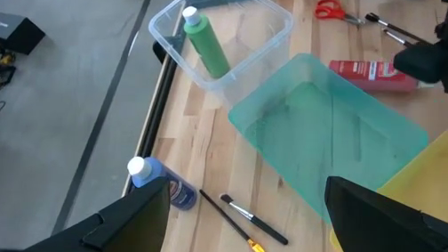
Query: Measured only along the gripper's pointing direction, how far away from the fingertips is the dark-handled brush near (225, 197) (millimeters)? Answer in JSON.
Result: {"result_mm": 344}
